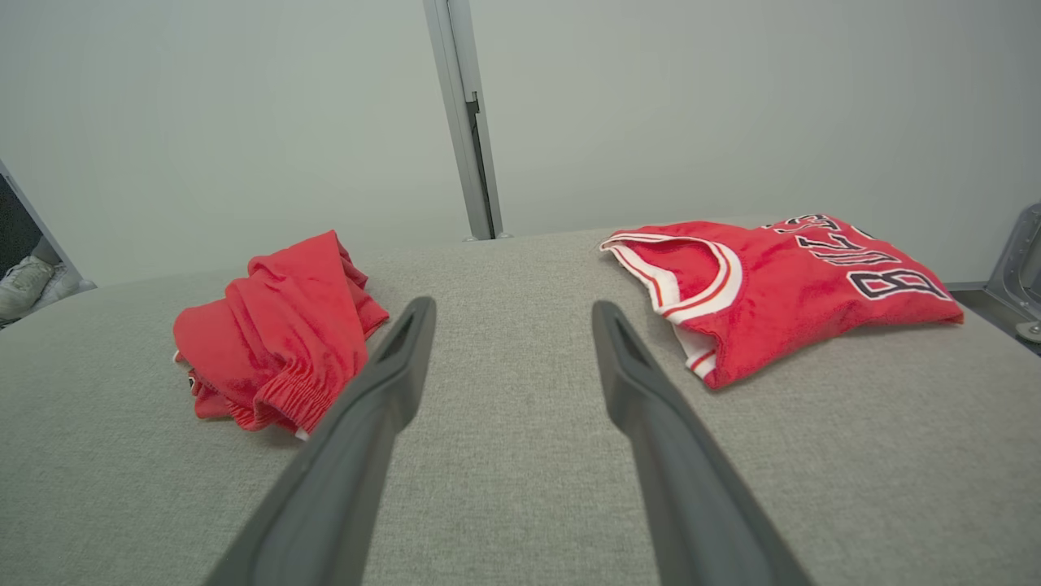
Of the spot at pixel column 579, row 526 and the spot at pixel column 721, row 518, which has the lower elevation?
spot at pixel column 579, row 526
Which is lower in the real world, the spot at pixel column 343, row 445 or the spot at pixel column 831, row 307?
spot at pixel column 831, row 307
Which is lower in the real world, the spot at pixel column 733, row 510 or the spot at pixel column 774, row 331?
spot at pixel column 774, row 331
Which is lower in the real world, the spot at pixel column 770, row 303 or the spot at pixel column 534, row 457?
spot at pixel column 534, row 457
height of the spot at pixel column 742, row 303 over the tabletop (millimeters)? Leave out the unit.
18
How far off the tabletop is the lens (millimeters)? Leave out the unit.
195
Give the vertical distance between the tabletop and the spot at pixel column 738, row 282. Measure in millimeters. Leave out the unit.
22
